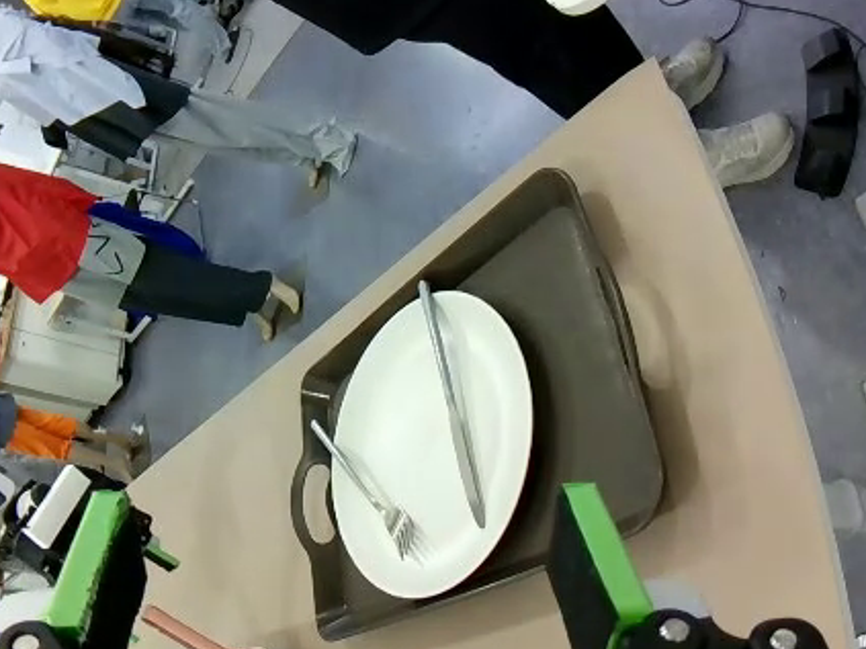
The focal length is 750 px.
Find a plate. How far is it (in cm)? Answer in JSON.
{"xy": [430, 433], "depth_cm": 62.2}
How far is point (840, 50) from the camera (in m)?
1.158
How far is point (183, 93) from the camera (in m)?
2.456
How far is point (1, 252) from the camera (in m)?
2.372
